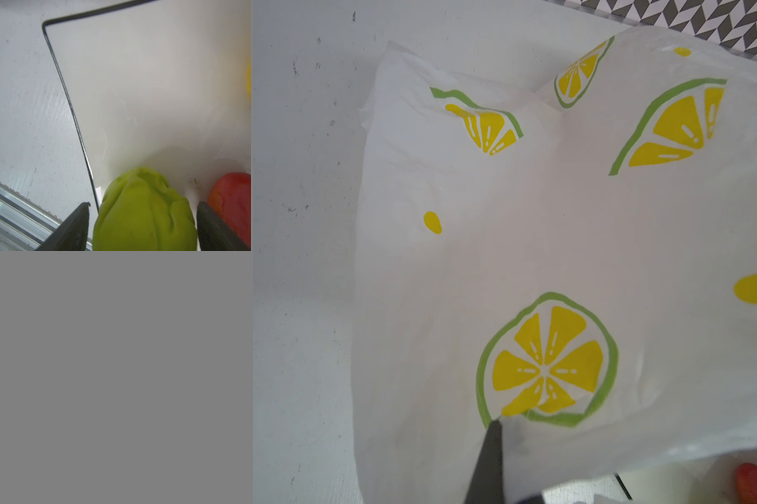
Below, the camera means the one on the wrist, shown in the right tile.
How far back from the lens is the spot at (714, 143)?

~12.4 centimetres

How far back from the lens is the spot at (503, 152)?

~21.1 centimetres

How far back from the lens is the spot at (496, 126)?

~21.4 centimetres

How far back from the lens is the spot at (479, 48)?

~38.0 centimetres

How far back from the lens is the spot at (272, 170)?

~26.9 centimetres

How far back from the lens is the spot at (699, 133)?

~13.1 centimetres

